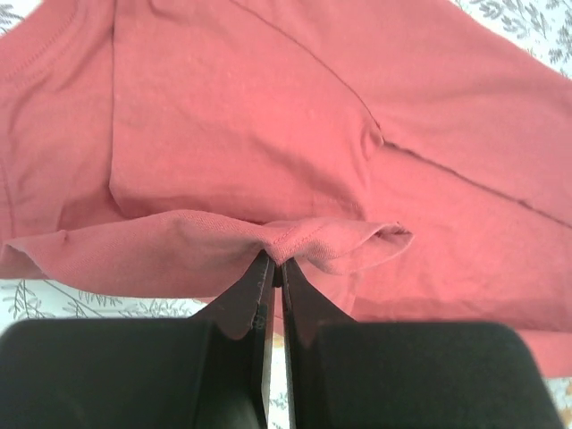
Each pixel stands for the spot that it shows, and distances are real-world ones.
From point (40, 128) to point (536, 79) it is 42.7 cm.
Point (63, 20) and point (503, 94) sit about 36.5 cm from each other.
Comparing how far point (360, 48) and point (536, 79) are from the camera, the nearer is point (360, 48).
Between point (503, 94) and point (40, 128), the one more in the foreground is point (40, 128).
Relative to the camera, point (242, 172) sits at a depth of 26.5 cm.
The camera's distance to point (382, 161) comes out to 29.9 cm.
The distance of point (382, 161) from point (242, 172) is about 12.1 cm.
